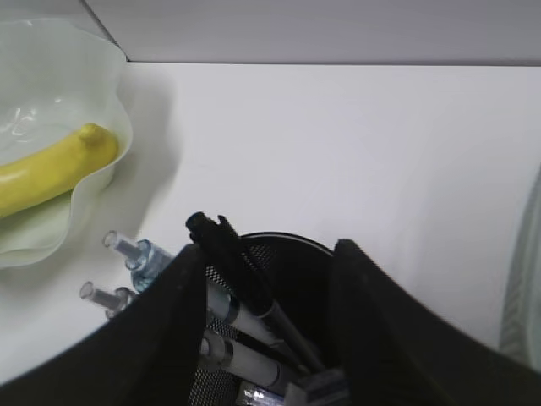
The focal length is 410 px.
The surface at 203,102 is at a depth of 31.5 cm.
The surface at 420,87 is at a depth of 27.2 cm.
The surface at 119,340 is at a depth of 7.2 cm.
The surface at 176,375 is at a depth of 8.9 cm.
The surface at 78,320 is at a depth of 25.0 cm.
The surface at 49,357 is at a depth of 24.6 cm.
